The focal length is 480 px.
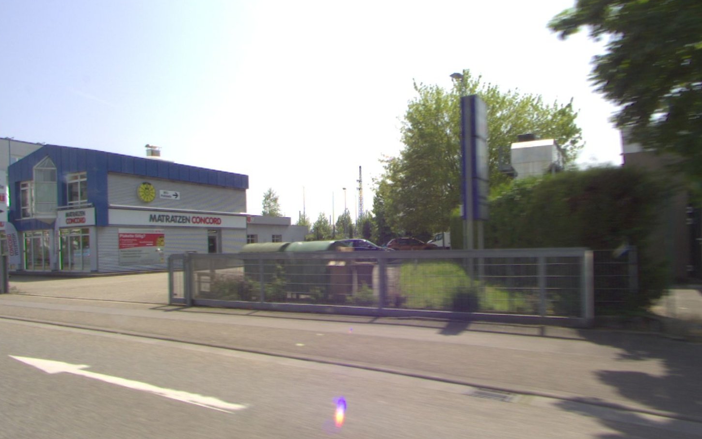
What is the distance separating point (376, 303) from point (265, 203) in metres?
70.6

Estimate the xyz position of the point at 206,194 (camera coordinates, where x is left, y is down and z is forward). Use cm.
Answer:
(994, -159, 3311)

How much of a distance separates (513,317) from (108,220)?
81.4ft

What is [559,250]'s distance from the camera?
760 centimetres

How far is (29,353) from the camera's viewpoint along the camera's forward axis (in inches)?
283

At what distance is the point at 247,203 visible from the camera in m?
36.5

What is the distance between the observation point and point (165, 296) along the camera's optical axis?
14.2 meters

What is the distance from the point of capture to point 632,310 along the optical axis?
24.2ft

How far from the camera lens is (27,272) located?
28.6 m

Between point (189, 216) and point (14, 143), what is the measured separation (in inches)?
1592

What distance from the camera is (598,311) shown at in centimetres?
764

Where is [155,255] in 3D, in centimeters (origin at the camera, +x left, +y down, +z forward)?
(1199, 217, 2942)

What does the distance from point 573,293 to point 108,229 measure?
83.7 feet

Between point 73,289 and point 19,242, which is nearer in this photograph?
point 73,289

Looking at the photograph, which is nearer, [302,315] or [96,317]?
[302,315]

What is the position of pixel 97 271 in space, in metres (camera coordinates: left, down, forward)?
(13.94, 2.78, 26.35)

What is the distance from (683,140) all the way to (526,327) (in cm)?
406

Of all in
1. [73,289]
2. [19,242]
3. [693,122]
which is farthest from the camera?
[19,242]

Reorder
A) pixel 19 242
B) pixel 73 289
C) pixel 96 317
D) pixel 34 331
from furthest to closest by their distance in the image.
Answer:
pixel 19 242
pixel 73 289
pixel 96 317
pixel 34 331

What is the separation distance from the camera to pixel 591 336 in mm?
6907

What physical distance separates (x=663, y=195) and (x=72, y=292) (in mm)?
16586

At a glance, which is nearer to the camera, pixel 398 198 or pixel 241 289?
pixel 241 289

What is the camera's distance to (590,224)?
7921 mm
